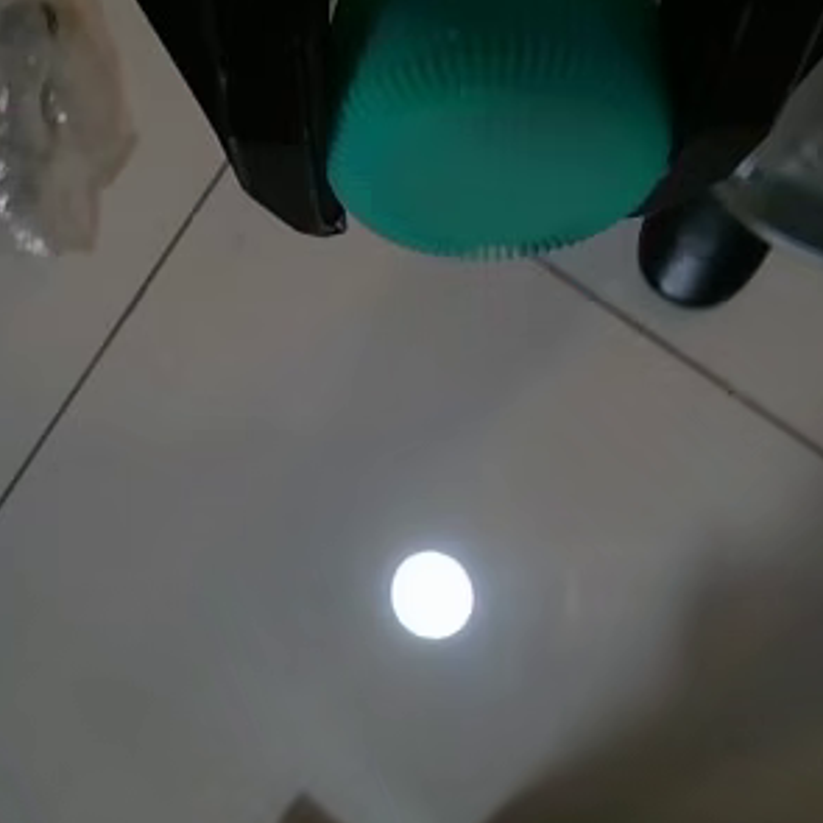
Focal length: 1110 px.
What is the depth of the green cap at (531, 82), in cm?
8.5
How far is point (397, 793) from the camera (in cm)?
62.4
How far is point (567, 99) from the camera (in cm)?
8.1
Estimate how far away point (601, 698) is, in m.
0.607
